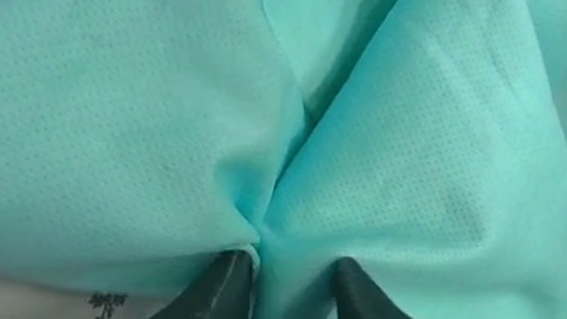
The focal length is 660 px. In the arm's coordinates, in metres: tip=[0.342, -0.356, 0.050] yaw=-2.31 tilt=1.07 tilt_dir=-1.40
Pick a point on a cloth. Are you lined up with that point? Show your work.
Cloth: at (102, 68)
Spot straight below the gripper: (287, 268)
Gap right in the picture ≈ -0.041 m
Gap up in the picture ≈ 0.042 m
Picture right, in the arm's axes = (cos(yaw), sin(yaw)) = (cos(-2.31), sin(-2.31)) = (-0.674, -0.739)
Picture up, in the arm's axes = (-sin(yaw), cos(yaw)) = (0.739, -0.674)
Move = gap right * picture right + gap up * picture up = -0.041 * (-0.674, -0.739) + 0.042 * (0.739, -0.674) = (0.059, 0.002) m
New position = tip + move = (0.342, -0.356) + (0.059, 0.002) = (0.401, -0.354) m
Length of the move = sqrt(0.059^2 + 0.002^2) = 0.059 m
Lined up (within 0.02 m)? 0.059 >= 0.02, so no
